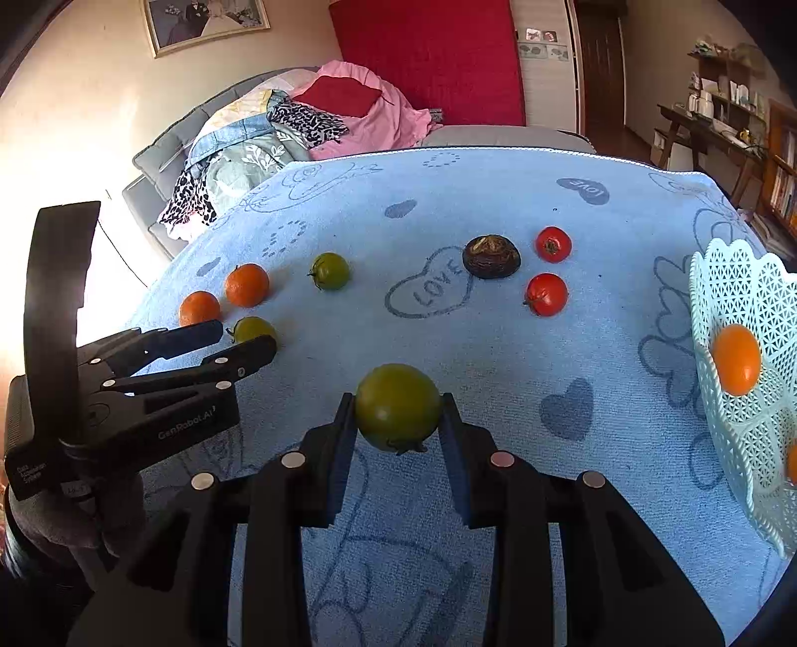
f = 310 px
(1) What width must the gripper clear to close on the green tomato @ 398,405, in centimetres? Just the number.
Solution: 3.0
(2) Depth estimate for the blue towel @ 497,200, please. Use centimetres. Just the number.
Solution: 28.3
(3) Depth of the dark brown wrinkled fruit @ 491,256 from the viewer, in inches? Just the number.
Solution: 7.8
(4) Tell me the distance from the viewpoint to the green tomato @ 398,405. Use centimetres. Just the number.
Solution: 10.2
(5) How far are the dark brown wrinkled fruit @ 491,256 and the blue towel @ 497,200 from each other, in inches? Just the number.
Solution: 4.9
